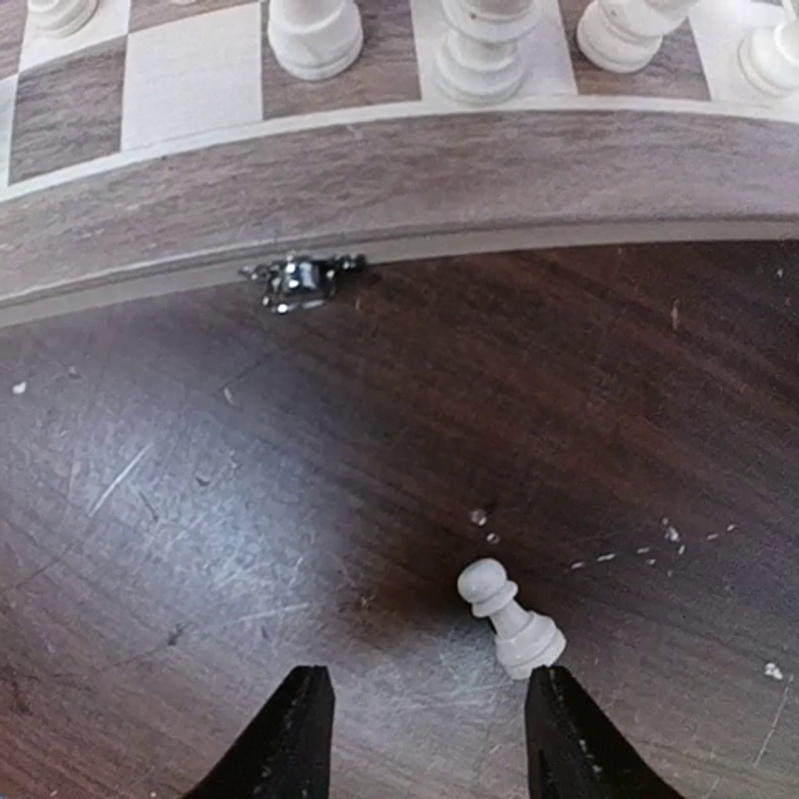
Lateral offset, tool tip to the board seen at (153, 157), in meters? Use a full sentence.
The side offset from the fingertips to the board seen at (153, 157) works out to 0.054m left.
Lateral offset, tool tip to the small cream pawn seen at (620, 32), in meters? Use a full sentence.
The side offset from the fingertips to the small cream pawn seen at (620, 32) works out to 0.035m right.
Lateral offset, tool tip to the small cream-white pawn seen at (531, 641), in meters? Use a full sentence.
The side offset from the fingertips to the small cream-white pawn seen at (531, 641) works out to 0.024m right.
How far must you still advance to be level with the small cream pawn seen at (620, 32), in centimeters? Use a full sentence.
In the pointing direction, the distance still to close between the jaws and the small cream pawn seen at (620, 32) is 4.1cm.
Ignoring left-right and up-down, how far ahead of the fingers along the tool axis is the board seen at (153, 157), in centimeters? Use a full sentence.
Measured along the approach axis, the fingertips are short of the board seen at (153, 157) by 4.4cm.
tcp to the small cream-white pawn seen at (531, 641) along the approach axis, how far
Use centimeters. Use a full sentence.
Moving straight along its axis, the tool tip reaches the level of the small cream-white pawn seen at (531, 641) after 2.6cm.
